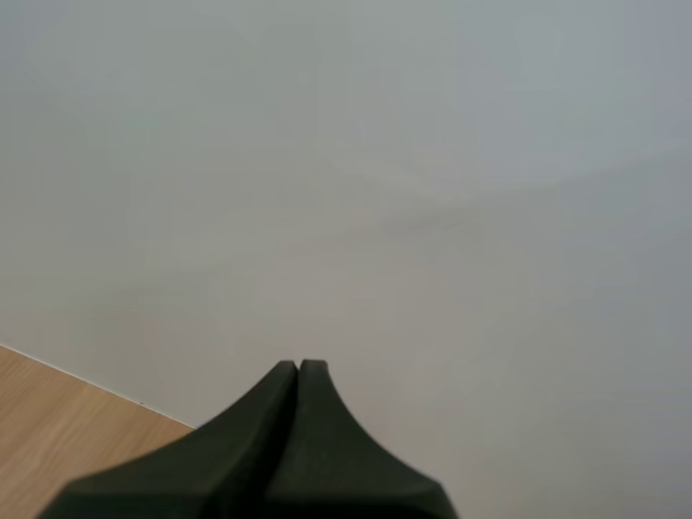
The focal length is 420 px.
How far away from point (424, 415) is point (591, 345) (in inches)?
5.24

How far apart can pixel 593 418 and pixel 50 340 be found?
1.566 feet

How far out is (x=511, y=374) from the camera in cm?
27.1

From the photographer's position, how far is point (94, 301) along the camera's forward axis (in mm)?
348

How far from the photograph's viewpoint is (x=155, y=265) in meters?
0.301

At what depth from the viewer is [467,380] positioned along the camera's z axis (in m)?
0.284

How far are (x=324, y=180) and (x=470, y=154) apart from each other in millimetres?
76

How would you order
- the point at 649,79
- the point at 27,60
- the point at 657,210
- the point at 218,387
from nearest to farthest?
the point at 649,79 → the point at 657,210 → the point at 27,60 → the point at 218,387

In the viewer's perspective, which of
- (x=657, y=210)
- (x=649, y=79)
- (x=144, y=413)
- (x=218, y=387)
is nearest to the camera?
(x=649, y=79)

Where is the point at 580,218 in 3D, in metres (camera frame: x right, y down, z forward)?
(0.112, -0.022, 0.201)

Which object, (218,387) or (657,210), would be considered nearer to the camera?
(657,210)

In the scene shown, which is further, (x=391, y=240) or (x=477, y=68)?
(x=391, y=240)

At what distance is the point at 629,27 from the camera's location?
156mm

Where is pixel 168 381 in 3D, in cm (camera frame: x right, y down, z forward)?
(-17.0, 11.1, 39.3)

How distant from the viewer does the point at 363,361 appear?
11.86 inches

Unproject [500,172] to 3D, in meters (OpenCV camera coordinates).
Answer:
(0.072, -0.044, 0.199)

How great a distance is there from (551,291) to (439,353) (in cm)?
8.3

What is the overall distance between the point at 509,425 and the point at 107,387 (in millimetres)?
394

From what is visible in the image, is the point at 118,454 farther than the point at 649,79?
Yes

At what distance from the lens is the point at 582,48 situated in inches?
6.43

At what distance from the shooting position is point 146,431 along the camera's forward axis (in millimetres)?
418

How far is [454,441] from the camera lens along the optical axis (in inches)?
12.90

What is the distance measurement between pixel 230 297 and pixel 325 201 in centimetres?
11.4
